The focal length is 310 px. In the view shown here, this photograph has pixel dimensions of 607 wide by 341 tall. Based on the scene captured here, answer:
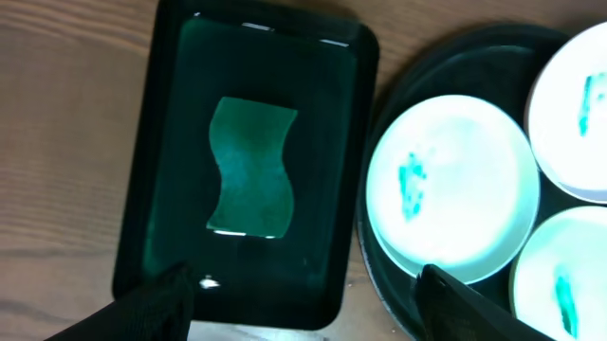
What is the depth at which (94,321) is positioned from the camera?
0.208 feet

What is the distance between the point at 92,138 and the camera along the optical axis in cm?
27.2

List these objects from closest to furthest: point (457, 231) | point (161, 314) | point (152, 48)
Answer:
point (161, 314) → point (152, 48) → point (457, 231)

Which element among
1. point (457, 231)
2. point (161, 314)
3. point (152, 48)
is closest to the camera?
point (161, 314)

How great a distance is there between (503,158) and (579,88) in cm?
11.0

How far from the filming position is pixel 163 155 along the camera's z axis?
279 millimetres

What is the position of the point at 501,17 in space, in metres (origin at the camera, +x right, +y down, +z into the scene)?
(0.213, -0.168, 0.333)

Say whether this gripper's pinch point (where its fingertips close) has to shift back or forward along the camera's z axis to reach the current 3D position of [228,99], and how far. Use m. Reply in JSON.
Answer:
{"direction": "forward", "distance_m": 0.165}

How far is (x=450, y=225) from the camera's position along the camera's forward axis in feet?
1.04

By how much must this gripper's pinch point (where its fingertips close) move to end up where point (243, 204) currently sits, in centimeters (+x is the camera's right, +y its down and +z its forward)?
(-5.3, -0.6, 16.8)

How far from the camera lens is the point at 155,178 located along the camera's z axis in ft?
0.91

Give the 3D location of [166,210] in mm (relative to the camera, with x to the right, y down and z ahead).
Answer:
(-127, 36, 280)

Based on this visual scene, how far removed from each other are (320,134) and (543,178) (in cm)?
25.1

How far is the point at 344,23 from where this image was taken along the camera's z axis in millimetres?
268

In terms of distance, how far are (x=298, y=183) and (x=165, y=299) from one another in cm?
21.4

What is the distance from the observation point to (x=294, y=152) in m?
0.30

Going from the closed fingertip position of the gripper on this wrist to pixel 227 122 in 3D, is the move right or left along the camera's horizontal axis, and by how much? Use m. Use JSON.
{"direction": "left", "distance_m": 0.066}

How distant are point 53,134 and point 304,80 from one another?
23.0 centimetres

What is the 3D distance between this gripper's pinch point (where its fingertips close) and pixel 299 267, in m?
0.21

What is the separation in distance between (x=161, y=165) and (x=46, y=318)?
6.51 inches

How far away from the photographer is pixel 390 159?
0.30 m

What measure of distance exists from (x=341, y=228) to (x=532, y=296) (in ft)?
0.73

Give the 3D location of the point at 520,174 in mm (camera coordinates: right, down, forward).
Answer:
(224, 4, 319)

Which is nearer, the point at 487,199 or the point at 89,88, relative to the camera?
the point at 89,88

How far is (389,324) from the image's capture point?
12.33 inches

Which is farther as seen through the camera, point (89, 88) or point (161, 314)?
point (89, 88)
